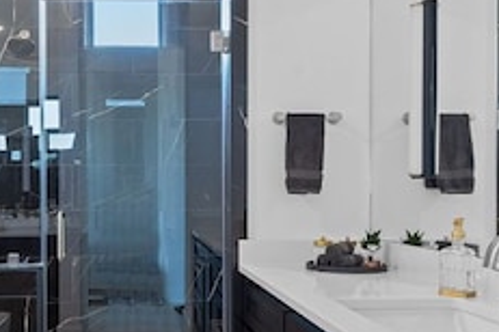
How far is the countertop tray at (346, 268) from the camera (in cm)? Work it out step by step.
Edge pixels: (306, 266), (387, 270)
Real span ≈ 31.0 cm
Span in pixels = √((387 − 306)² + (270 − 266)²) = 81 px
Focal length ≈ 700 px
Depth = focal length × real span ÷ span in pixels = 700 × 31.0 ÷ 81 = 267.9 cm
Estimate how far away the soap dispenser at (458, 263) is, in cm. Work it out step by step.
Edge pixels: (460, 217), (458, 298)
Real span ≈ 26.0 cm
Span in pixels = √((460 − 458)² + (298 − 217)²) = 81 px
Depth = focal length × real span ÷ span in pixels = 700 × 26.0 ÷ 81 = 224.7 cm
